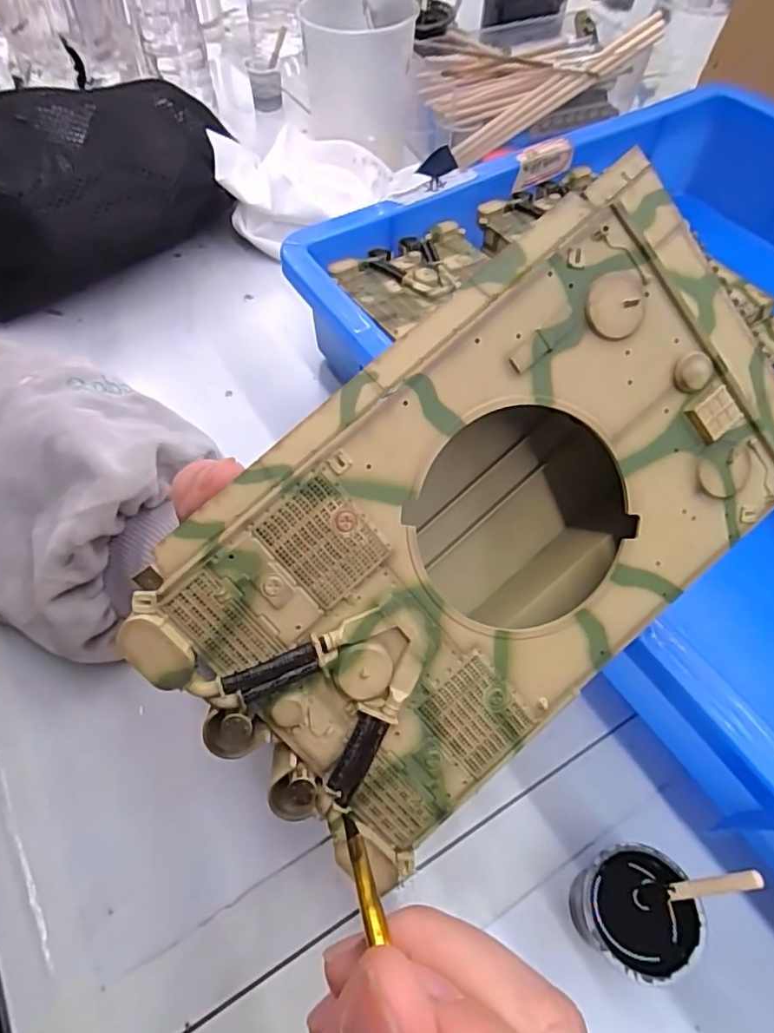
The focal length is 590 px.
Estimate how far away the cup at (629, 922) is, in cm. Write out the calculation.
Opposite edges: (585, 868), (696, 955)
True size ≈ 4.9 cm
Apparent size = √((696 − 585)² + (955 − 868)²) = 141 px
Distance from the camera = focal length × true size / apparent size = 590 × 4.9 / 141 = 20.5 cm
